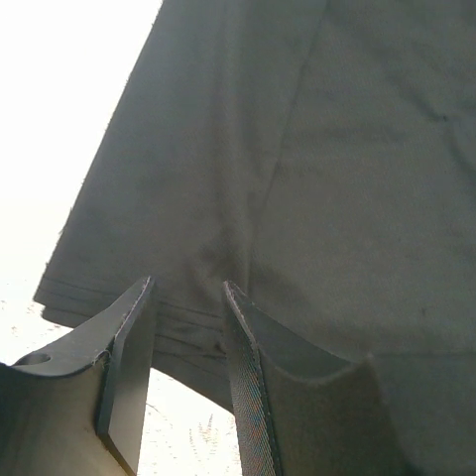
- I need the approach-axis distance from the fingertips to the black cloth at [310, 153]. Give it in meters. Digits only.
= 0.087
- Estimate the left/right move needed to align the gripper with the black cloth. Give it in meters.
= right 0.065
